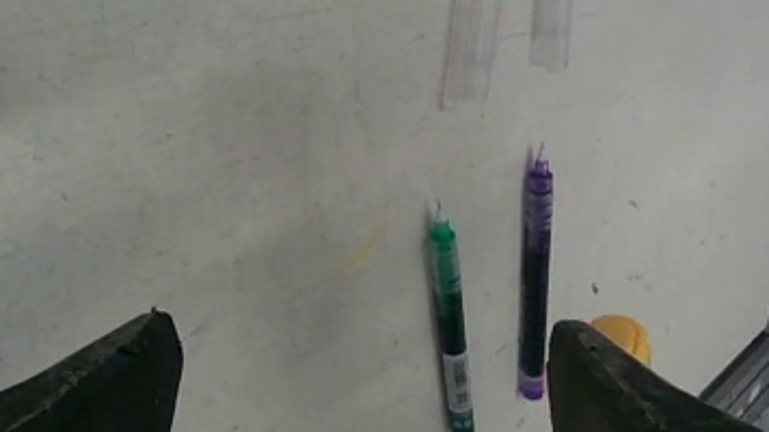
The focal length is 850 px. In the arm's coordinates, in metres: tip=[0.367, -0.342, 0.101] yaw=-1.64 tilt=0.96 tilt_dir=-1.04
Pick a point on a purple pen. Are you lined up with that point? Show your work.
Purple pen: pixel (538, 178)
Going straight down, the gripper lands at: (97, 219)
Gap right in the picture ~ 0.180 m
Gap up in the picture ~ -0.034 m (measured parallel to the ground, though from here the point appears above the landing spot)
Picture right, in the arm's axes = (cos(yaw), sin(yaw)) = (cos(-1.64), sin(-1.64)) = (-0.069, -0.998)
Picture up, in the arm's axes = (-sin(yaw), cos(yaw)) = (0.998, -0.069)
Move = gap right * picture right + gap up * picture up = 0.180 * (-0.069, -0.998) + (-0.034) * (0.998, -0.069) = (-0.046, -0.177) m
Target = tip + move = (0.367, -0.342) + (-0.046, -0.177) = (0.321, -0.519) m
Length of the move = sqrt((-0.046)**2 + (-0.177)**2) = 0.183 m
Lined up (within 0.02 m)? 0.183 >= 0.02, so no
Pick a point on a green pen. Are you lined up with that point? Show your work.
Green pen: pixel (441, 238)
Going straight down, the gripper lands at: (97, 219)
Gap right in the picture ~ 0.121 m
Gap up in the picture ~ -0.042 m
Picture right, in the arm's axes = (cos(yaw), sin(yaw)) = (cos(-1.64), sin(-1.64)) = (-0.069, -0.998)
Picture up, in the arm's axes = (-sin(yaw), cos(yaw)) = (0.998, -0.069)
Move = gap right * picture right + gap up * picture up = 0.121 * (-0.069, -0.998) + (-0.042) * (0.998, -0.069) = (-0.050, -0.118) m
Target = tip + move = (0.367, -0.342) + (-0.050, -0.118) = (0.317, -0.460) m
Length of the move = sqrt((-0.050)**2 + (-0.118)**2) = 0.128 m
Lined up (within 0.02 m)? 0.128 >= 0.02, so no
